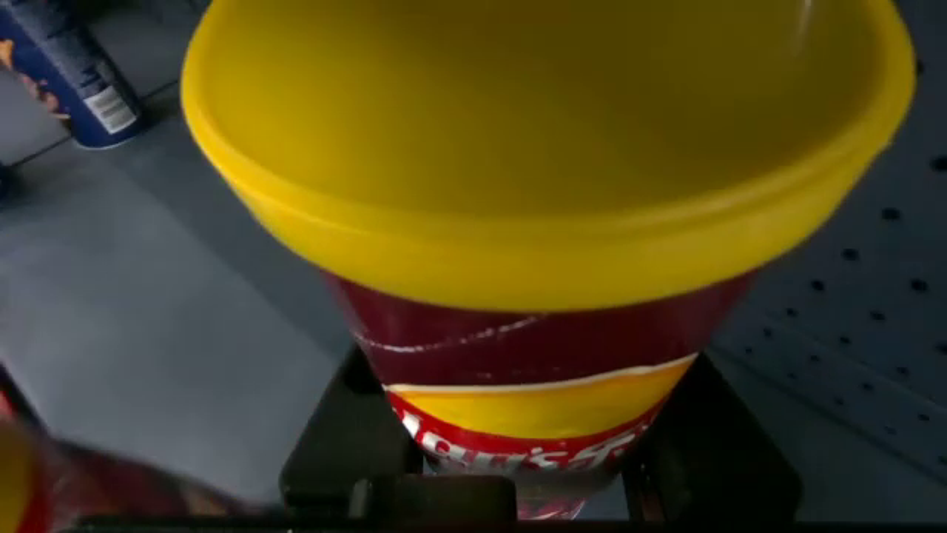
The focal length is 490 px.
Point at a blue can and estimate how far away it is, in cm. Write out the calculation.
Position in the image: (61, 64)
Endpoints: (32, 94), (98, 44)
Size in pixels = √((98 − 32)² + (94 − 44)²) = 83 px
Real size ≈ 6.5 cm
Depth = focal length × real size ÷ size in pixels = 490 × 6.5 ÷ 83 = 38.4 cm
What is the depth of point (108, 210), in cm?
39.2
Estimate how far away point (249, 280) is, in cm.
34.9
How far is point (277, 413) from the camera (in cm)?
29.0
